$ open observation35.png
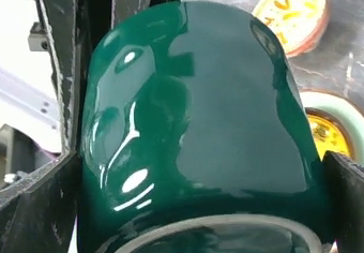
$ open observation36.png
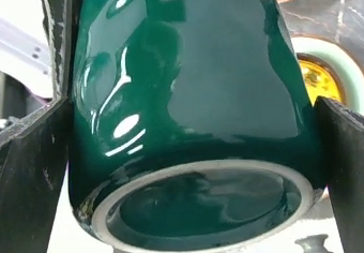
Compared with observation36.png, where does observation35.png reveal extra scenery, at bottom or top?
top

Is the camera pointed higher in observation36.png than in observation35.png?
no

